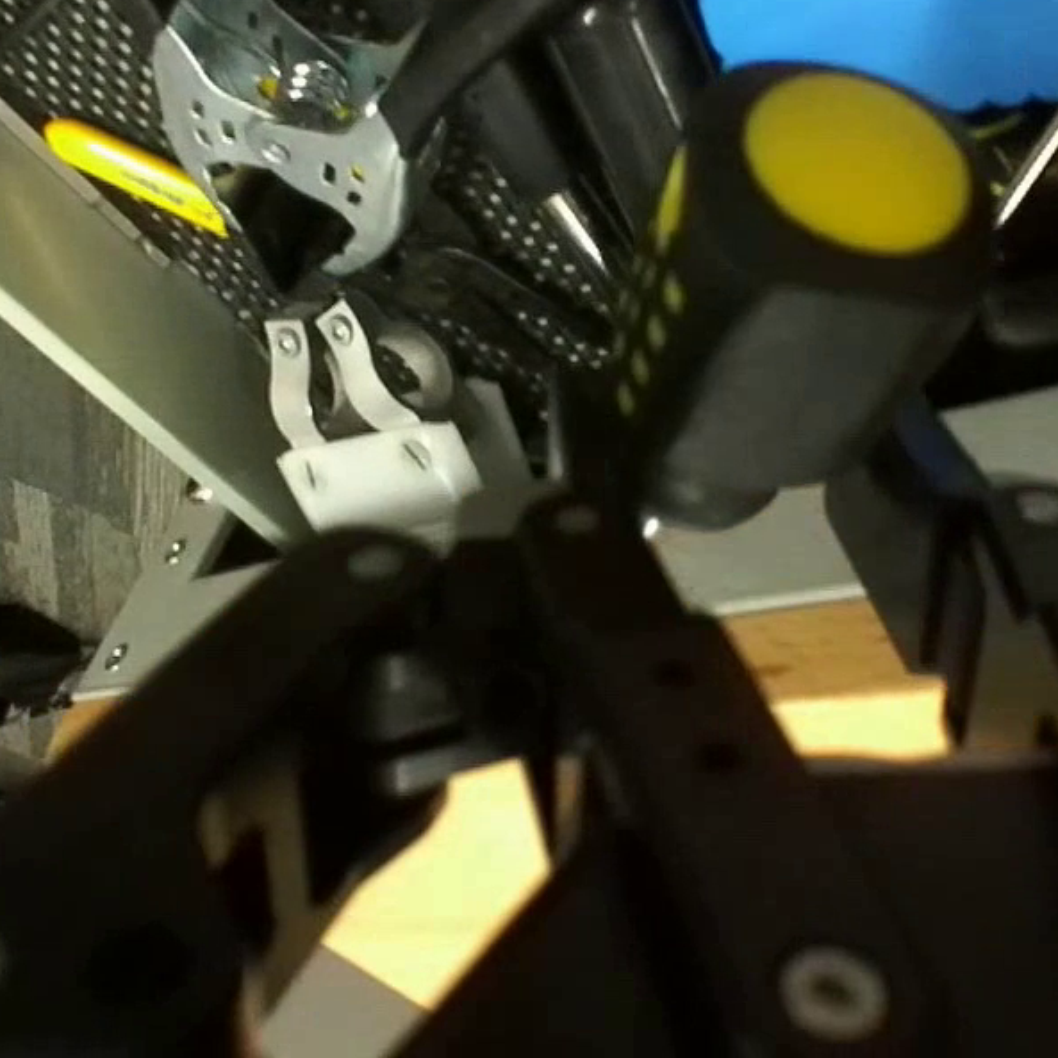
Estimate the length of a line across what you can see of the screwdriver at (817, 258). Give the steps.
Physical size: about 5.4 cm
Endpoints: (733, 525), (874, 78)
Apparent size = sqrt((874 - 733)^2 + (525 - 78)^2) = 469 px
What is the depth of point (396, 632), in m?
0.112
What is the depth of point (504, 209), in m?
0.363
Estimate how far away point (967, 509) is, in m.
0.131
